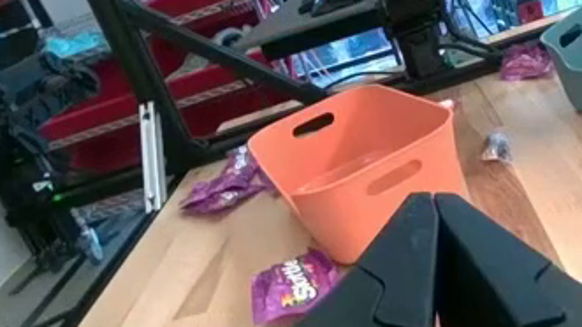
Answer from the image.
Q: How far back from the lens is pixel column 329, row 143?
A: 60 cm
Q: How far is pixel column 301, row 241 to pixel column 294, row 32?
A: 80 cm
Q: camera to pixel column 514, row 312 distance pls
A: 6 cm
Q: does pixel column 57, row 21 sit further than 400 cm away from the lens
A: no
